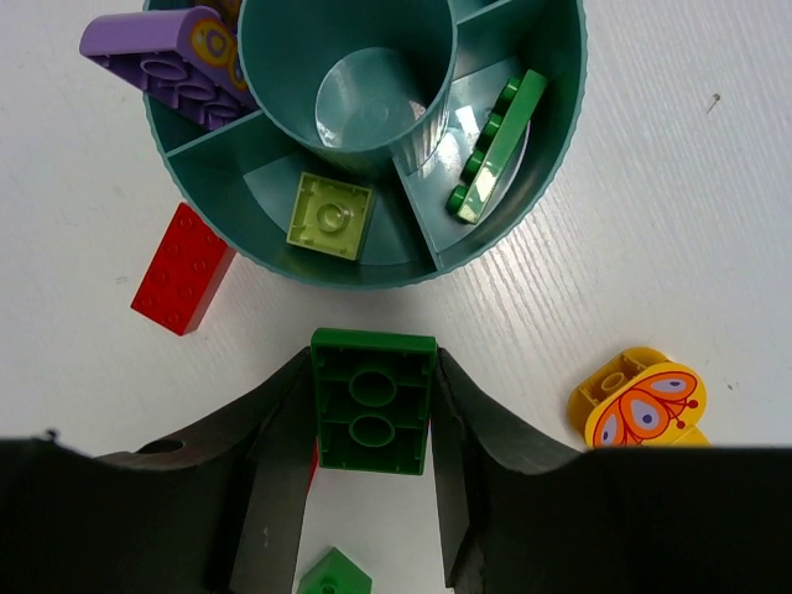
**Question:** Someone ordered these by distance from the lens, farthest first: the square green brick at (x=331, y=209), then the green plastic toy brick at (x=373, y=376). Is that correct or wrong?
**Answer:** Correct

**Question:** If the square green brick at (x=331, y=209) and the green plastic toy brick at (x=373, y=376) were towed in a line straight toward the camera, would the square green brick at (x=331, y=209) be in front?
**Answer:** No

